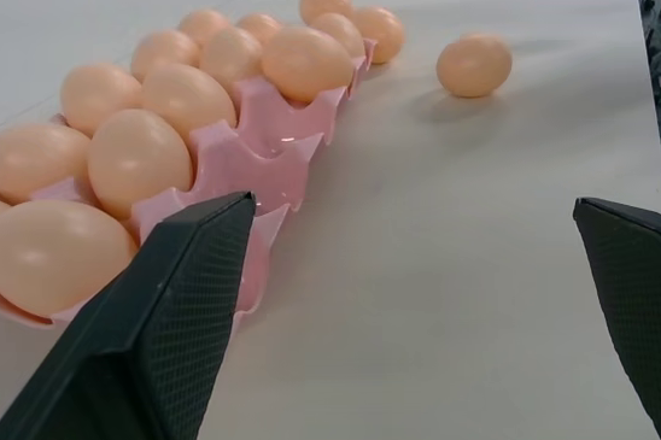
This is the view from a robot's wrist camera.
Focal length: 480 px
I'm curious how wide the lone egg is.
The lone egg measures 4 centimeters across.
